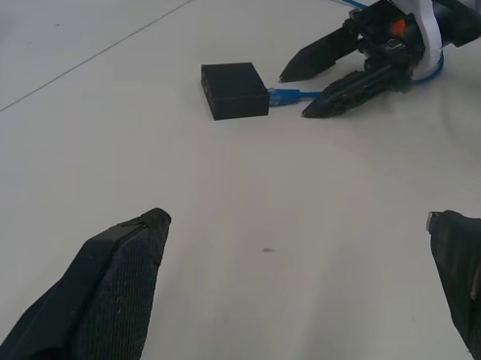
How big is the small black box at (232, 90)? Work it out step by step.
True size ≈ 4.7 cm
Endpoints: (205, 92), (266, 89)
Size in pixels = sqrt((266 - 205)^2 + (92 - 89)^2) = 61 px
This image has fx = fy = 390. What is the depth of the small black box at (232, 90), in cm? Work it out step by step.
Distance = focal length * true size / size in pixels = 390 * 4.7 / 61 = 30.0 cm
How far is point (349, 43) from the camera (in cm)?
33.9
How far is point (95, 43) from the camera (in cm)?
36.4
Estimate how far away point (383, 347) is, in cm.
17.6
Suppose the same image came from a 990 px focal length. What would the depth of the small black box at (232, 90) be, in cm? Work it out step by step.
Distance = focal length * true size / size in pixels = 990 * 4.7 / 61 = 76.3 cm
